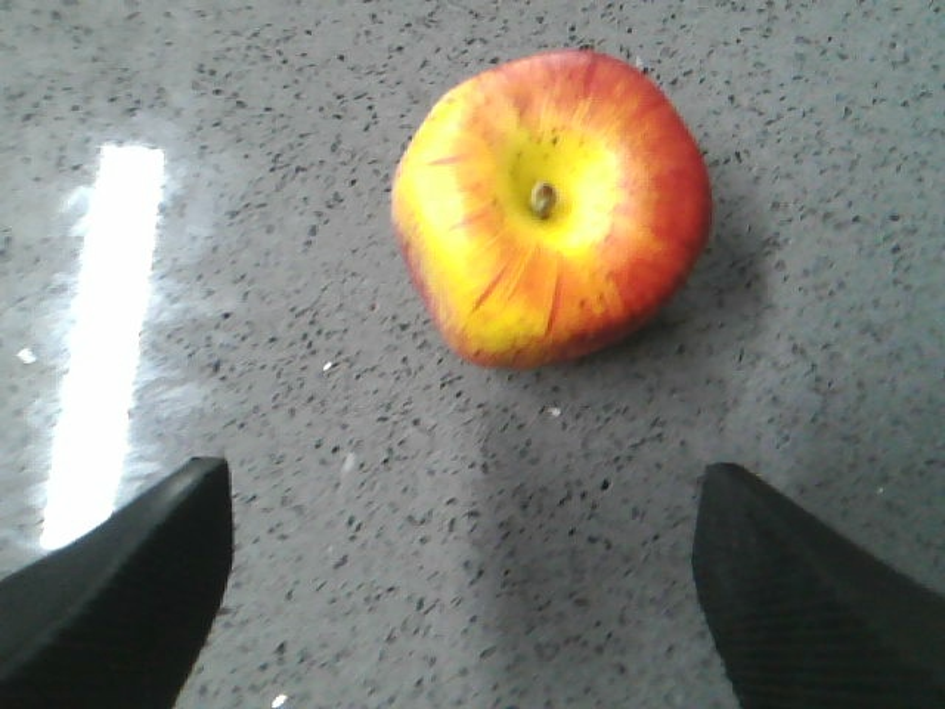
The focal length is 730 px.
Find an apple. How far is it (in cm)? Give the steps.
Pixel: (552, 195)
Edge pixels: (412, 275), (690, 136)
Apparent size = √((690 − 412)² + (275 − 136)²) = 311 px
True size ≈ 6.5 cm
Distance from the camera = focal length × true size / apparent size = 730 × 6.5 / 311 = 15.3 cm
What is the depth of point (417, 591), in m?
0.198
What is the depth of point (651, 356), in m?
0.204
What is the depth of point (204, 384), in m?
0.207
